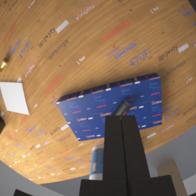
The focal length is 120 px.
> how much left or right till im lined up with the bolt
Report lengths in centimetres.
24.8 cm left.
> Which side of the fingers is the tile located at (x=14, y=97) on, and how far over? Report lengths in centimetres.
25.9 cm left.
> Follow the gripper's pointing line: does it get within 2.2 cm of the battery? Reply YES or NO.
NO.
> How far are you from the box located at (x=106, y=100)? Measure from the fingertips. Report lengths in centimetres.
11.1 cm.
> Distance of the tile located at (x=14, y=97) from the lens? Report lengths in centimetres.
23.5 cm.
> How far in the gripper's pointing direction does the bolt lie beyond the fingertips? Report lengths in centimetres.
11.0 cm.
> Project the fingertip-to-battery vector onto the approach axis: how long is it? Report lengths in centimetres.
8.4 cm.
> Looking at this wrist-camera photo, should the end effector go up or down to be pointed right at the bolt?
Up.
